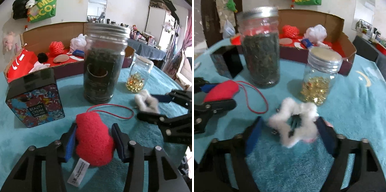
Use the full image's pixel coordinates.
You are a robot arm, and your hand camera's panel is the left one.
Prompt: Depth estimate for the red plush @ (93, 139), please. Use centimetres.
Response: The red plush @ (93, 139) has a depth from the camera of 8.7 centimetres.

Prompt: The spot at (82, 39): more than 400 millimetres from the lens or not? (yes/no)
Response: No

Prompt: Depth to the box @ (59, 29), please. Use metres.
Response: In this image, the depth of the box @ (59, 29) is roughly 0.295 metres.

